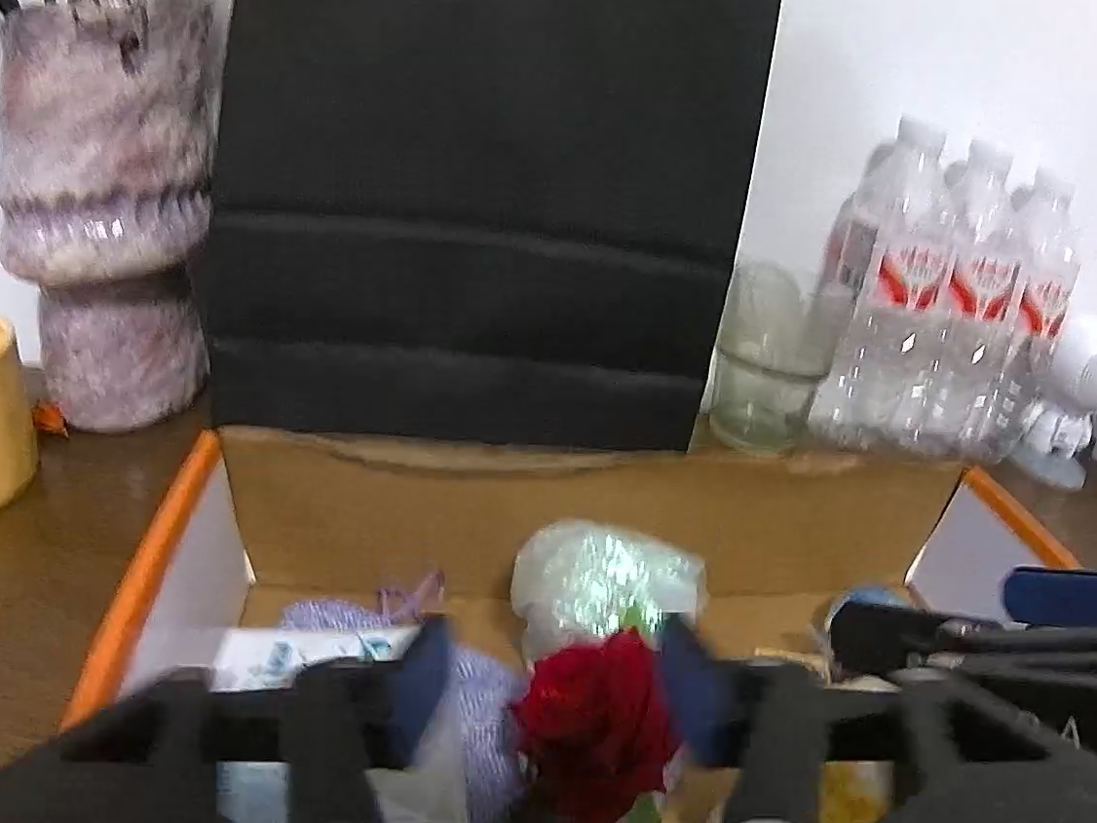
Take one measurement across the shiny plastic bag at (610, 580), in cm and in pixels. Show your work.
Real size ≈ 6.9 cm
Opposite edges: (510, 598), (703, 564)
Size in the image = √((703 − 510)² + (598 − 564)²) = 196 px
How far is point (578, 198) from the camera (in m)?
0.325
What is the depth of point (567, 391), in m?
0.369
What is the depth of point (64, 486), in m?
0.315
